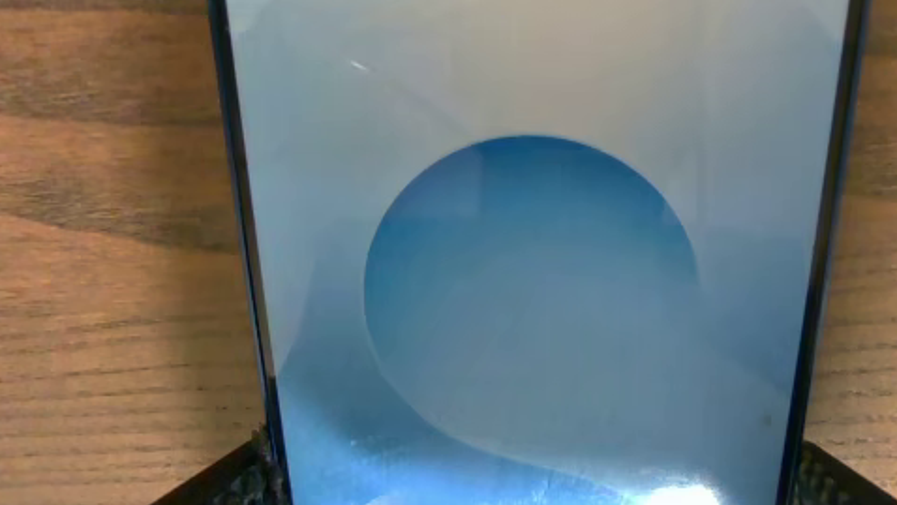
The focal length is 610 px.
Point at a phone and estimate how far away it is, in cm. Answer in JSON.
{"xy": [537, 102], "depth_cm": 7.2}
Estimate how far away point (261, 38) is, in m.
0.070
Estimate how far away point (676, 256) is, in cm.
7.8
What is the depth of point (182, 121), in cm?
8.1
